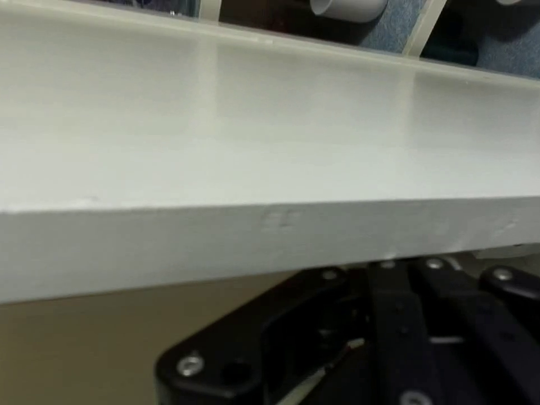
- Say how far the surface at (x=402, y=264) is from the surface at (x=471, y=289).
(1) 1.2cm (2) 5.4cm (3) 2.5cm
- 3
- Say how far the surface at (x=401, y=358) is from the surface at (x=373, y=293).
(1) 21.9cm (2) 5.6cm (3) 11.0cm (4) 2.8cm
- 4
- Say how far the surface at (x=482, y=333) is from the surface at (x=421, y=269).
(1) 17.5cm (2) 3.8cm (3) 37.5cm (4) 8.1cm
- 2
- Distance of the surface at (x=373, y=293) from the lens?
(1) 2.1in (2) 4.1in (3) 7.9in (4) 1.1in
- 2
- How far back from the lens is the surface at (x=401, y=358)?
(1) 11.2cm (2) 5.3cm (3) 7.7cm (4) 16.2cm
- 3
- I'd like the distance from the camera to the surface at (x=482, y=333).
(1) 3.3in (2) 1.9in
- 1
